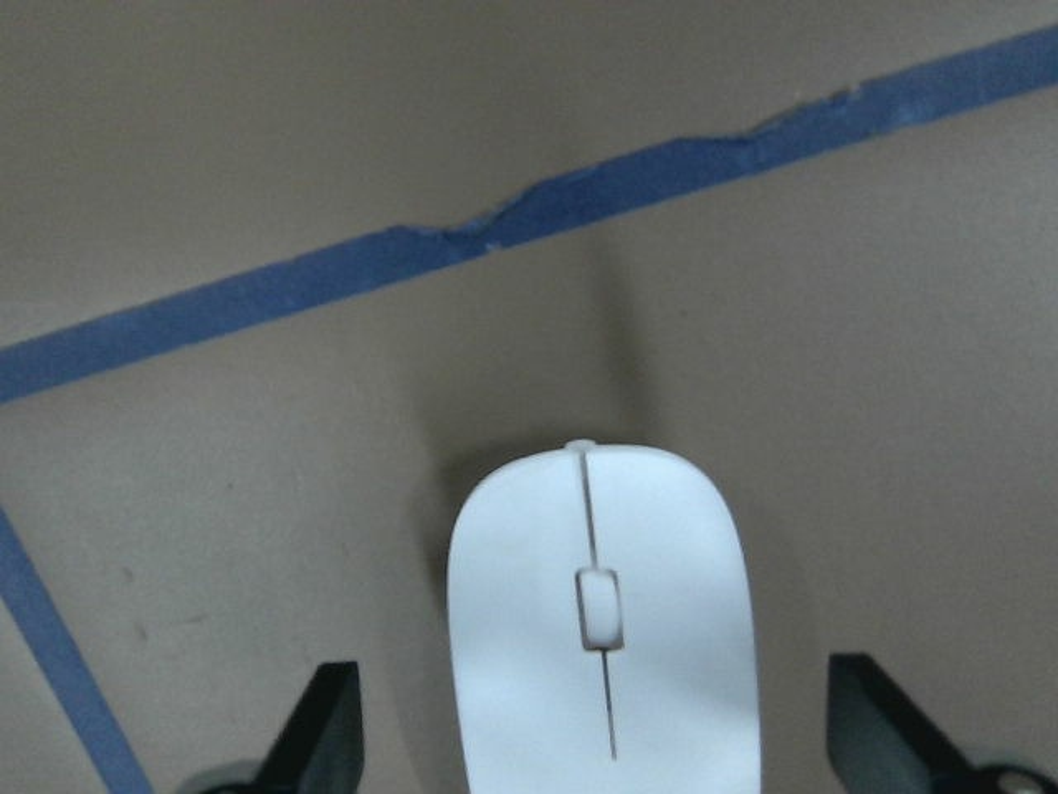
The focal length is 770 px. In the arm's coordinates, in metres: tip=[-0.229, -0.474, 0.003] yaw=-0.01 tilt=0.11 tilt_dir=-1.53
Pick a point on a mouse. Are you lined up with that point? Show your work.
Mouse: pixel (600, 612)
Spot straight below the gripper: (588, 673)
Offset right in the picture ≈ 0.002 m
Offset up in the picture ≈ 0.022 m
Picture right, in the arm's axes = (cos(yaw), sin(yaw)) = (cos(-0.01), sin(-0.01)) = (1.000, -0.010)
Picture up, in the arm's axes = (-sin(yaw), cos(yaw)) = (0.010, 1.000)
Move = offset right × picture right + offset up × picture up = 0.002 × (1.000, -0.010) + 0.022 × (0.010, 1.000) = (0.002, 0.022) m
New position = tip + move = (-0.229, -0.474) + (0.002, 0.022) = (-0.227, -0.452) m
Length of the move = √(0.002² + 0.022²) = 0.022 m
Lined up (within 0.02 m)? 0.022 ≥ 0.02, so no
